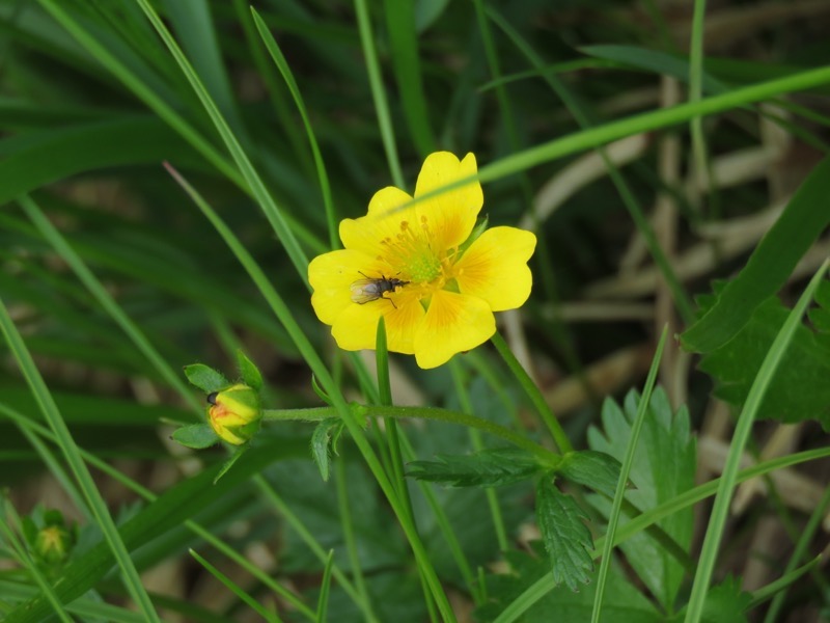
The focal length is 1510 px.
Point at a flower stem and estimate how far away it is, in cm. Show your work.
Pixel: (416, 414)
Endpoints: (265, 410), (559, 456)
Apparent size = sqrt((559 - 265)**2 + (456 - 410)**2) = 298 px
Actual size ~ 2.6 cm
Depth = focal length * actual size / apparent size = 1510 * 2.6 / 298 = 13.2 cm
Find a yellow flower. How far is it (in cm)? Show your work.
Pixel: (422, 270)
Endpoints: (319, 316), (530, 233)
Apparent size = sqrt((530 - 319)**2 + (316 - 233)**2) = 227 px
Actual size ~ 2.1 cm
Depth = focal length * actual size / apparent size = 1510 * 2.1 / 227 = 14.0 cm
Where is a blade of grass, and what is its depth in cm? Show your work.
Pixel: (612, 173)
Endpoints: (491, 8), (693, 317)
Apparent size = sqrt((693 - 491)**2 + (317 - 8)**2) = 369 px
Actual size ~ 4.3 cm
Depth = focal length * actual size / apparent size = 1510 * 4.3 / 369 = 17.6 cm
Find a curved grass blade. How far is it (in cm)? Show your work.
Pixel: (305, 123)
Endpoints: (251, 6), (338, 247)
Apparent size = sqrt((338 - 251)**2 + (247 - 6)**2) = 256 px
Actual size ~ 2.5 cm
Depth = focal length * actual size / apparent size = 1510 * 2.5 / 256 = 14.7 cm
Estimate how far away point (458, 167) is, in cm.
13.9
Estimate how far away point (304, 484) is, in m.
0.190
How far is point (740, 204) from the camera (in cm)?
21.8
